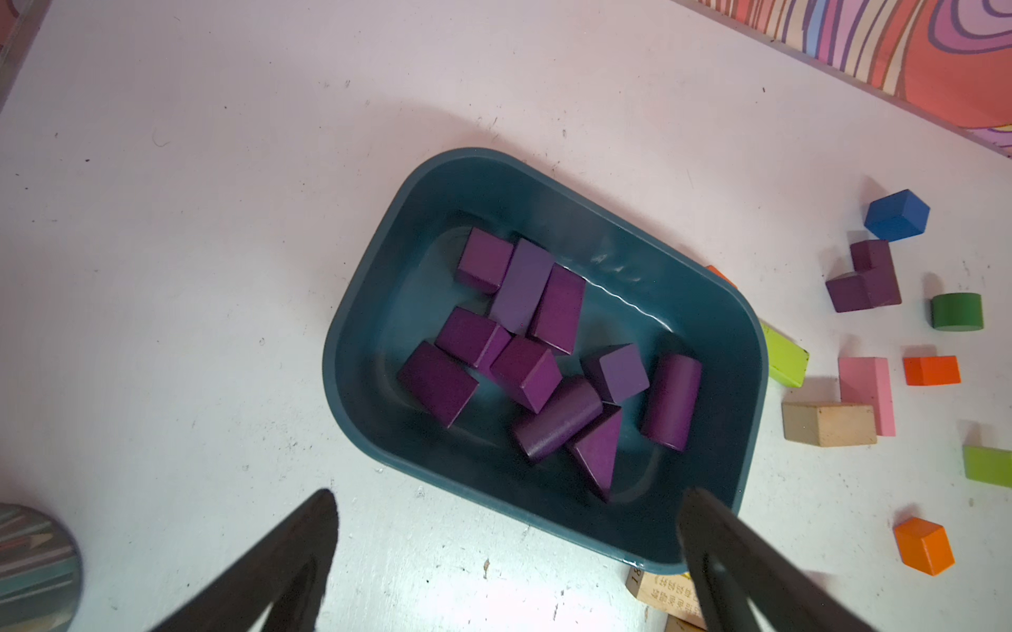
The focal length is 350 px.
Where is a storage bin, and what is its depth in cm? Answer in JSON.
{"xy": [351, 328], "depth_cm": 18.0}
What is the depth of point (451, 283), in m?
0.246
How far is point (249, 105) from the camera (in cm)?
23.3
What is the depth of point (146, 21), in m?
0.225
